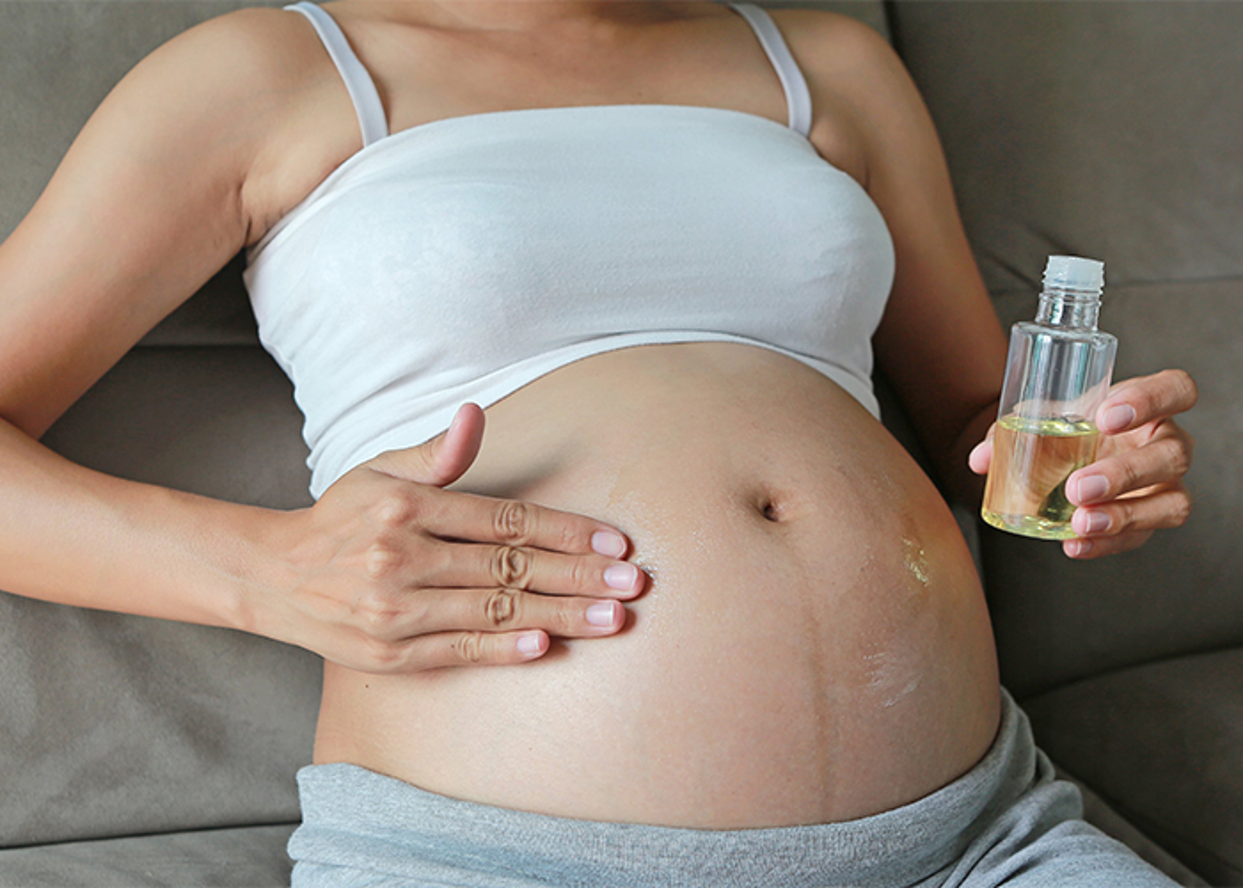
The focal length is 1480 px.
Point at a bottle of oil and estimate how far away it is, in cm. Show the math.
Location: (1050, 402)
Edge pixels: (1021, 533), (1082, 260)
Span in pixels = √((1082 − 1021)² + (533 − 260)²) = 280 px
Real span ≈ 12.0 cm
Distance = focal length × real span ÷ span in pixels = 1480 × 12.0 ÷ 280 = 63.4 cm
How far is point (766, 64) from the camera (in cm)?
85.2
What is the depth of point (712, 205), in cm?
74.4
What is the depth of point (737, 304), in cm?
74.5
